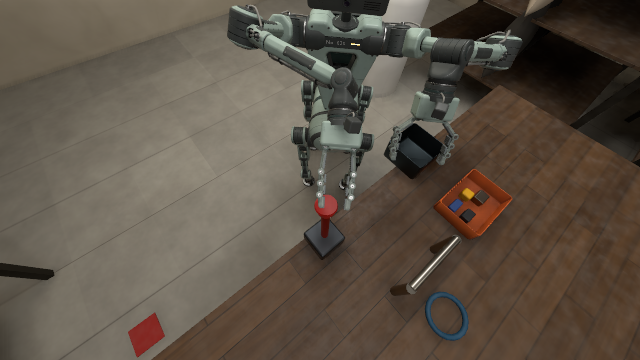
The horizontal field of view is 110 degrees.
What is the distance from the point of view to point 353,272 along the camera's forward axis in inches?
28.69

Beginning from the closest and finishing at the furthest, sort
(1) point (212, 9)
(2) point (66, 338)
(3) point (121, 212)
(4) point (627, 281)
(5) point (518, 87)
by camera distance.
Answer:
(4) point (627, 281) → (2) point (66, 338) → (3) point (121, 212) → (5) point (518, 87) → (1) point (212, 9)

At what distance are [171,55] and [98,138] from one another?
1173 millimetres

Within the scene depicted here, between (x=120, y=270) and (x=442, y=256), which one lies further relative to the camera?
(x=120, y=270)

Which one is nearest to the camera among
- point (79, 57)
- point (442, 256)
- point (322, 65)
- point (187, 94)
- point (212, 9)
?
point (322, 65)

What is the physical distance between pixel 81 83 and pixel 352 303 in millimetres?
3150

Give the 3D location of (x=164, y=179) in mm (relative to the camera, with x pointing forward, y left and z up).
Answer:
(1739, 1190, 4)

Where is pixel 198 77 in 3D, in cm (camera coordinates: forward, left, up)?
(230.6, 123.3, 104.1)

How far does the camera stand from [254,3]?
3029 millimetres

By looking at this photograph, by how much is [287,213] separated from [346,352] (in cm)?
108.1

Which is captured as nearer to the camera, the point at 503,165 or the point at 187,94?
the point at 503,165

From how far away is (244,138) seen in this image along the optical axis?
6.402 feet

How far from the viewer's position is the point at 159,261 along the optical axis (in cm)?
145.6

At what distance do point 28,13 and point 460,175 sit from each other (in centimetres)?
352.0

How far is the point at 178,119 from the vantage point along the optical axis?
203.1 cm

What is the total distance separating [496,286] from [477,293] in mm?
71

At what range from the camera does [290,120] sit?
206.6 cm

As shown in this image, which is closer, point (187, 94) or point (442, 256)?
point (442, 256)

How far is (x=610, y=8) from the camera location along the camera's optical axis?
61.24 inches

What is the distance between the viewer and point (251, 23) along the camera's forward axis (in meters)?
0.564

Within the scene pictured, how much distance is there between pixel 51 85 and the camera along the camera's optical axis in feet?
7.179

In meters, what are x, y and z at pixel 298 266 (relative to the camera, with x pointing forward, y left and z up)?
(0.733, 0.069, -0.279)

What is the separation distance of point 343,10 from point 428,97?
490 millimetres
